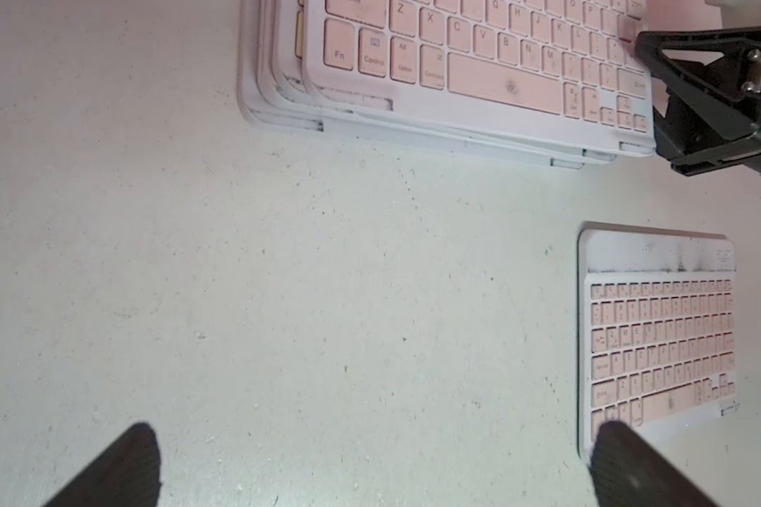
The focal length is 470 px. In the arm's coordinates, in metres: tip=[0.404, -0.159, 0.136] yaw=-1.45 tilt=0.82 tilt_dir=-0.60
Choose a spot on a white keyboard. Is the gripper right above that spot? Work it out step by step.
White keyboard: at (658, 327)
Spot straight below the gripper: (206, 344)
Offset right in the image: about 0.357 m
Offset up in the image: about -0.028 m (as if seen from straight overhead; perspective puts the point's pixel above the landing spot)
Image right, in the arm's axes = (cos(yaw), sin(yaw)) = (cos(-1.45), sin(-1.45)) = (0.121, -0.993)
Image up, in the arm's axes = (-sin(yaw), cos(yaw)) = (0.993, 0.121)
Move = offset right * image right + offset up * image up = 0.357 * (0.121, -0.993) + (-0.028) * (0.993, 0.121) = (0.015, -0.358) m
Target = tip + move = (0.404, -0.159) + (0.015, -0.358) = (0.419, -0.517) m
Distance to move = sqrt(0.015^2 + (-0.358)^2) = 0.358 m
Lined up (within 0.02 m)? 0.358 >= 0.02, so no
